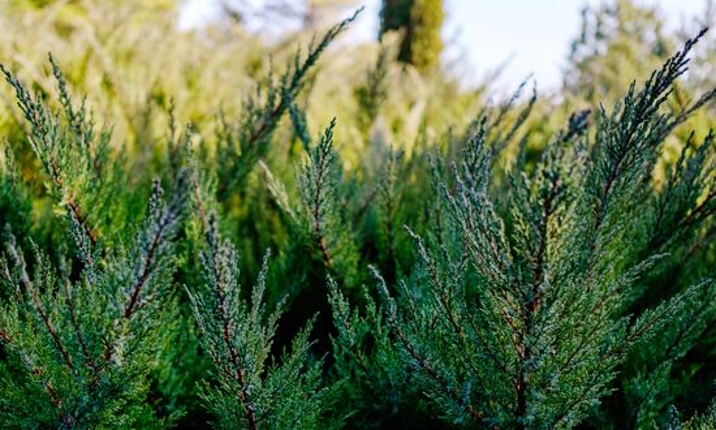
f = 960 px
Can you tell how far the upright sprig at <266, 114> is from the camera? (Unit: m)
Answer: 1.23 meters.
